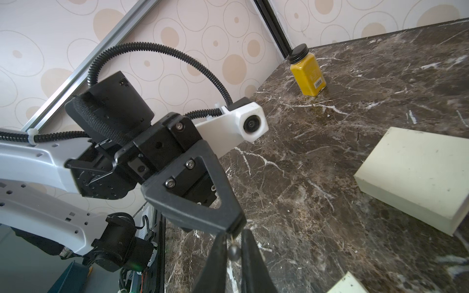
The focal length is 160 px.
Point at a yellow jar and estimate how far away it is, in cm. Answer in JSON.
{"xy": [305, 68], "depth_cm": 35.2}
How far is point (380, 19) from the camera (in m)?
0.383
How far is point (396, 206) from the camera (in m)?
0.184
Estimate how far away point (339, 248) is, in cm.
20.0
